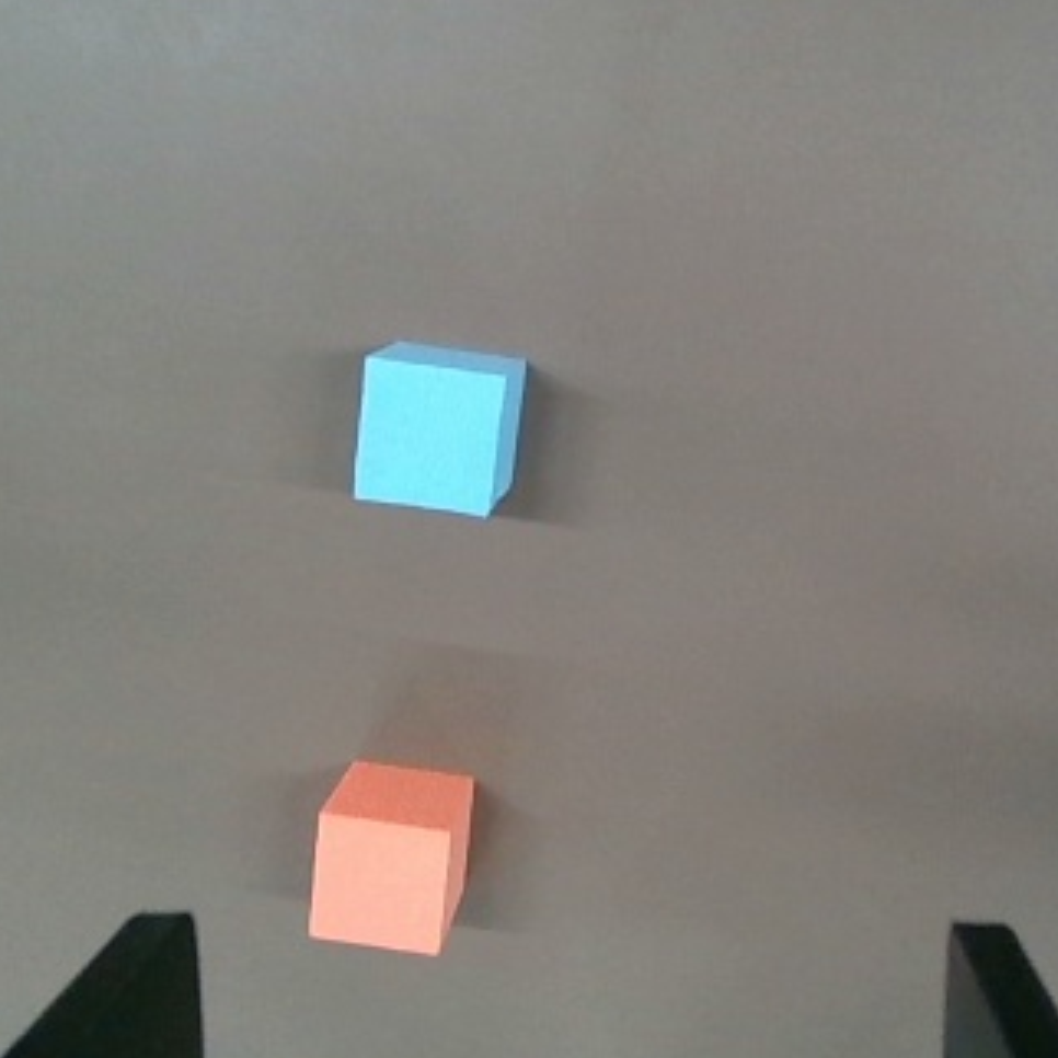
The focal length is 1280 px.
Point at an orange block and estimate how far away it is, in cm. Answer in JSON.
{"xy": [392, 826], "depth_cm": 57.1}
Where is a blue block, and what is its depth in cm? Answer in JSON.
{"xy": [438, 402], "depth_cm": 52.1}
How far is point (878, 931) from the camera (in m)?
0.635
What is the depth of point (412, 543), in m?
0.599
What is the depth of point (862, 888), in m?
0.630
